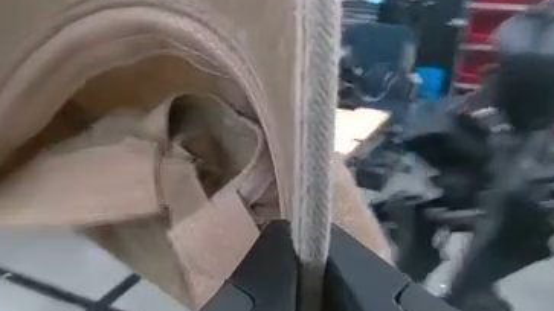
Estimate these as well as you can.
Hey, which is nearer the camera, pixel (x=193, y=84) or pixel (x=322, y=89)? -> Pixel (x=322, y=89)
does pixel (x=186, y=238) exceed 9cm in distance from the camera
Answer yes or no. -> Yes
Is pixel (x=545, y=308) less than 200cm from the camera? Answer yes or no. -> No
